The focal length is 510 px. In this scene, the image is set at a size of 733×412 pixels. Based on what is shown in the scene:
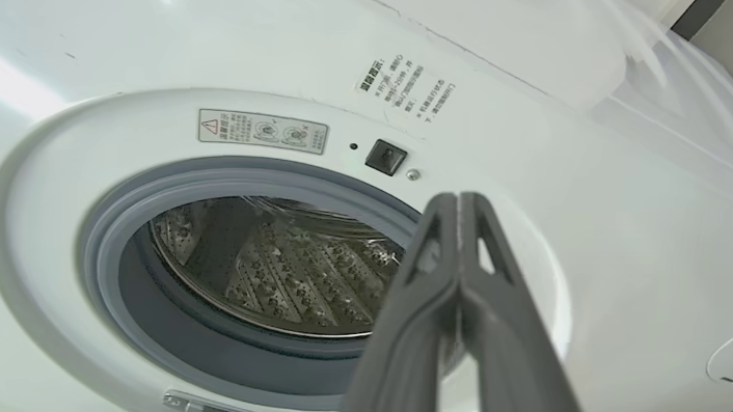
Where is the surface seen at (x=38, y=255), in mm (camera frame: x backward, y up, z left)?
(-459, -39, 263)

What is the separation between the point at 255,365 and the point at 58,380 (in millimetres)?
190

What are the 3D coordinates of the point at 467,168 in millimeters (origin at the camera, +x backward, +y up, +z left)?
(-315, 24, -63)

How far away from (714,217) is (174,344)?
0.503 m

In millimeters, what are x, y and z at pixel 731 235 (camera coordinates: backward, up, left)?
(-324, -22, -256)

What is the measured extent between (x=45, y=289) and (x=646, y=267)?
50.3cm

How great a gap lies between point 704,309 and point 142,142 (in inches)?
17.22

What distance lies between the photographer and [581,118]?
0.283 m

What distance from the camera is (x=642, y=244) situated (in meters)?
0.338

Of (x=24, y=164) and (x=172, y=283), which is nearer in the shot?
(x=24, y=164)

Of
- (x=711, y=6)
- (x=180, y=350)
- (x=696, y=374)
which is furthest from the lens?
(x=711, y=6)

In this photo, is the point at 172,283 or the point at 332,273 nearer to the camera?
the point at 172,283

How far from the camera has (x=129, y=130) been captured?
1.167 ft

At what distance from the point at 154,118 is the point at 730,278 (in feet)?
1.392

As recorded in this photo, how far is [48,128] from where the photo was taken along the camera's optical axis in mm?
348

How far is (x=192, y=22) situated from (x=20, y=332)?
387 millimetres

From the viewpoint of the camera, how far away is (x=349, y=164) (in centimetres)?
35.2

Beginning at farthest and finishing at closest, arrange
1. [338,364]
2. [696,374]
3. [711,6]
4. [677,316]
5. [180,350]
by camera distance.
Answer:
1. [711,6]
2. [338,364]
3. [180,350]
4. [696,374]
5. [677,316]

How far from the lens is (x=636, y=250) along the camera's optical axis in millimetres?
343

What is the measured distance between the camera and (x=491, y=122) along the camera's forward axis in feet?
0.953

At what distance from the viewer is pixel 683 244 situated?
0.334m

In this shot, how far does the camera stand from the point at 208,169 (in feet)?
1.217

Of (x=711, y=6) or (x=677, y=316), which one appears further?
(x=711, y=6)
